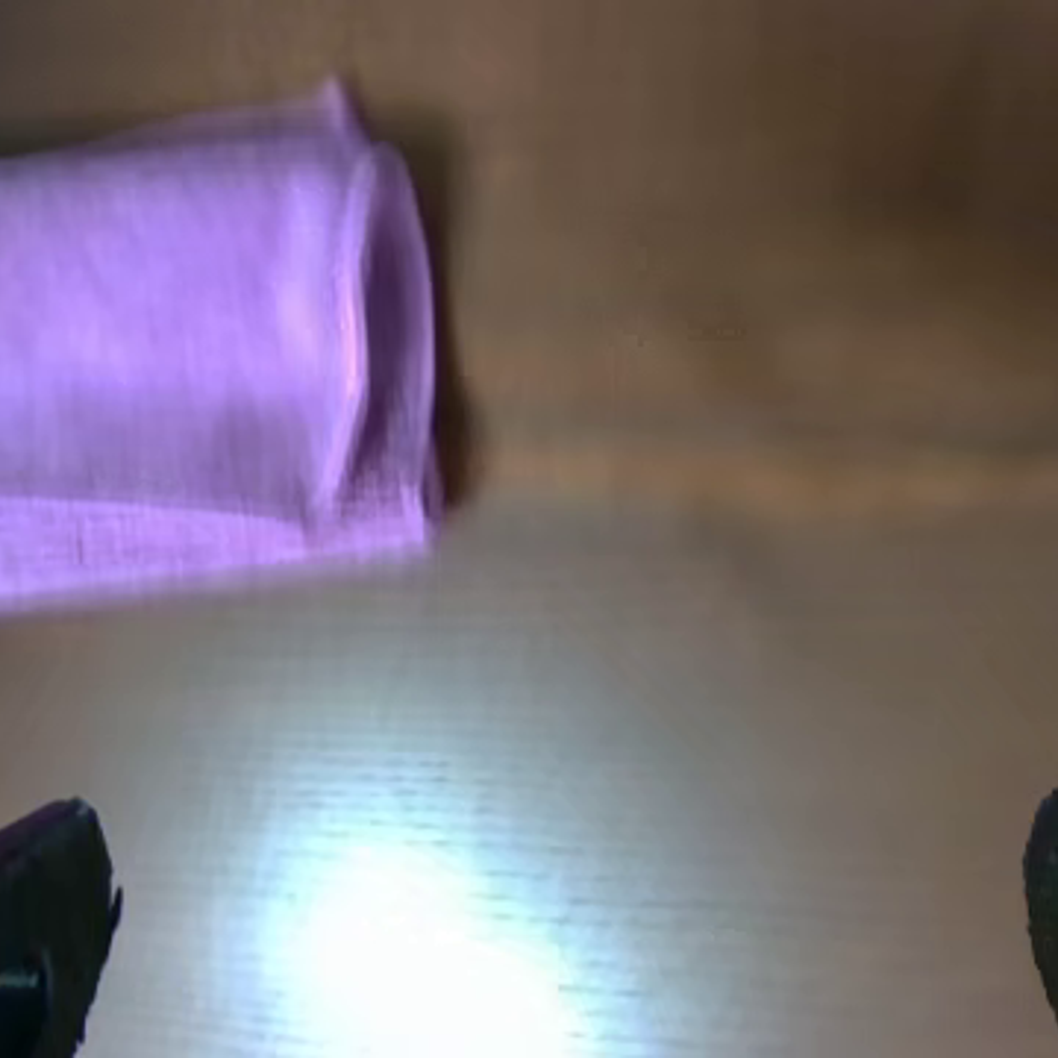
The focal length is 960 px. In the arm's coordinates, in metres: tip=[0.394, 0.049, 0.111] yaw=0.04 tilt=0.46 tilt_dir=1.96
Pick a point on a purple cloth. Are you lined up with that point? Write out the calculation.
Purple cloth: pixel (19, 383)
Spot straight below the gripper: (642, 679)
Gap right in the image ≈ -0.142 m
Gap up in the image ≈ 0.067 m
Image right, in the arm's axes = (cos(yaw), sin(yaw)) = (cos(0.04), sin(0.04)) = (0.999, 0.040)
Image up, in the arm's axes = (-sin(yaw), cos(yaw)) = (-0.040, 0.999)
Move = gap right × image right + gap up × image up = -0.142 × (0.999, 0.040) + 0.067 × (-0.040, 0.999) = (-0.145, 0.061) m
New position = tip + move = (0.394, 0.049) + (-0.145, 0.061) = (0.249, 0.110) m
Length of the move = √((-0.145)² + 0.061²) = 0.157 m
Lined up (within 0.02 m)? 0.157 ≥ 0.02, so no
